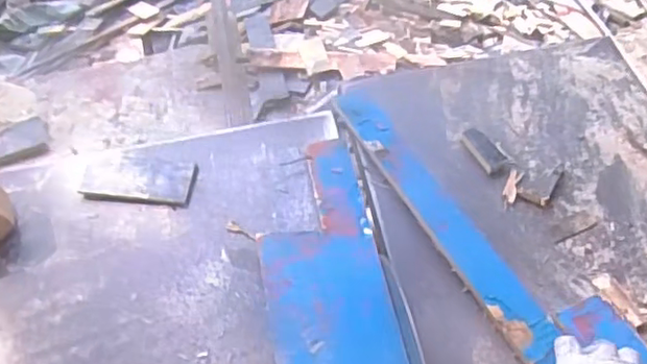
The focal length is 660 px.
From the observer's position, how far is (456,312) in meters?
0.680

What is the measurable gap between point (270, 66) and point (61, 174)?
2.808ft

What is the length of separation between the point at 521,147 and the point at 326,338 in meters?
0.345

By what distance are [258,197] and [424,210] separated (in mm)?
194

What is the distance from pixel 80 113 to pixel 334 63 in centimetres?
71.4

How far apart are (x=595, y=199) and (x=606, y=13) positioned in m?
1.437

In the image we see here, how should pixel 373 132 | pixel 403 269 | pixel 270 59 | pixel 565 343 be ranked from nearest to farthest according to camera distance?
pixel 565 343
pixel 403 269
pixel 373 132
pixel 270 59

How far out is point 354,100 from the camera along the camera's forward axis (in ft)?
2.715

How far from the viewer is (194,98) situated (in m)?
0.994

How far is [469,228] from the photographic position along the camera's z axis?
28.66 inches

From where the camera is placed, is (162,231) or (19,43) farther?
(19,43)

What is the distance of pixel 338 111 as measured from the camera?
83.0 centimetres

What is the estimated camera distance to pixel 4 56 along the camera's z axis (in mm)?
2055

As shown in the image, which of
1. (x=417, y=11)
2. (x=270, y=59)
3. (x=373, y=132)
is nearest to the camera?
(x=373, y=132)

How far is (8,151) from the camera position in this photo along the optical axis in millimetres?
937

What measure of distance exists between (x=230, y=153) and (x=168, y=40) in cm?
132.5

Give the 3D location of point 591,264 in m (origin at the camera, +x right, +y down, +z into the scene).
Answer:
(0.287, 0.088, 0.704)

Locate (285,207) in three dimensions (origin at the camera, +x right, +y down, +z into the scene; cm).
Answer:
(-4.4, 2.9, 76.6)

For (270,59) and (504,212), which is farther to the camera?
(270,59)

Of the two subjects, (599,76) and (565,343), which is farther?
(599,76)

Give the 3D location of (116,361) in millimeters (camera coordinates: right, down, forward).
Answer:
(-210, 182, 667)

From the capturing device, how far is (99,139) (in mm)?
955

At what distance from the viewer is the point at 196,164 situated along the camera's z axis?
0.806 metres
